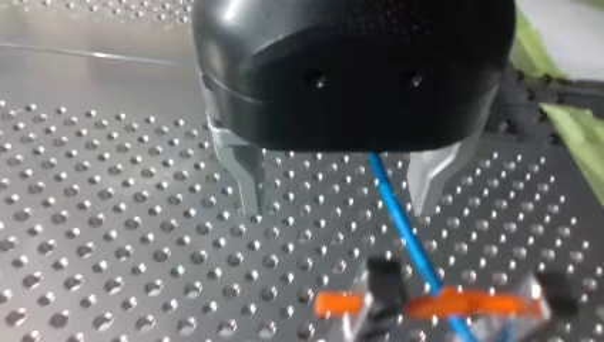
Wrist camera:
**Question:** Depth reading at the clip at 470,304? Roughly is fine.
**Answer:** 6 cm

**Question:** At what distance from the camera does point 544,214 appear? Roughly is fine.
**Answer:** 30 cm

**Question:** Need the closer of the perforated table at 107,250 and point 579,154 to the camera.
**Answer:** the perforated table at 107,250

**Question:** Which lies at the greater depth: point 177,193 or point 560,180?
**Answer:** point 560,180

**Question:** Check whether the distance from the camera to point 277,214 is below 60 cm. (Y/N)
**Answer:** Y

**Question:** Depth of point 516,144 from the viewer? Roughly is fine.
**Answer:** 35 cm

